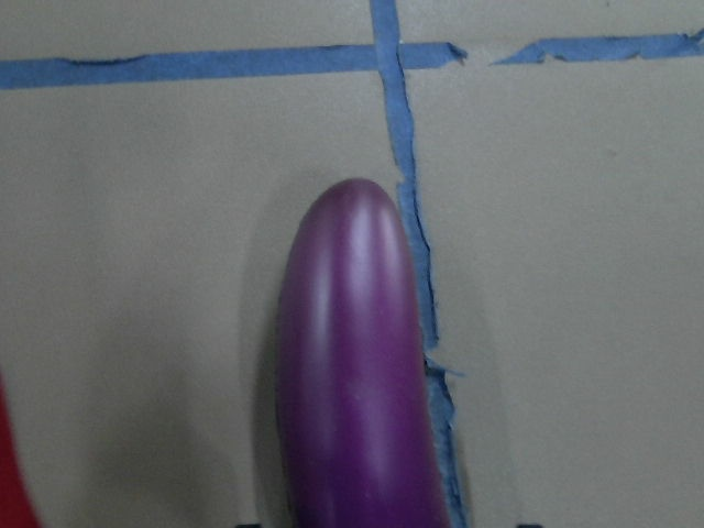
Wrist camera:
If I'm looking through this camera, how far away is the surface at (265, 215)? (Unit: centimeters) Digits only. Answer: 20.2
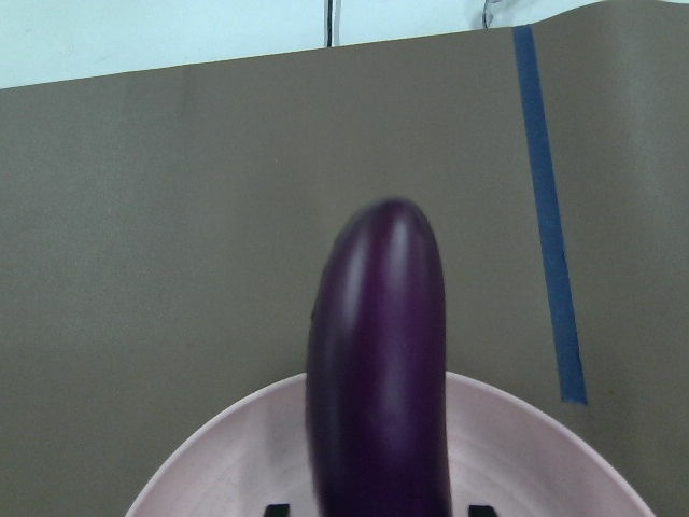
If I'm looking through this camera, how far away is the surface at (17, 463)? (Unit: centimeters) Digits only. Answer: 24.2
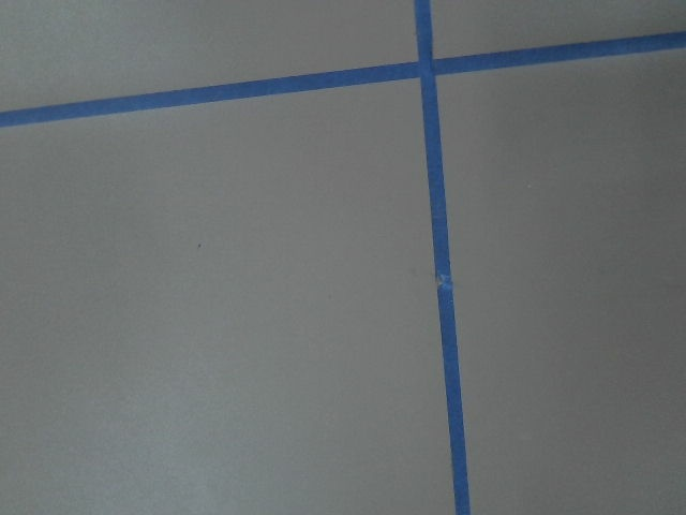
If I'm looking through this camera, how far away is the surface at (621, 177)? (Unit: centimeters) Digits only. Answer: 31.8
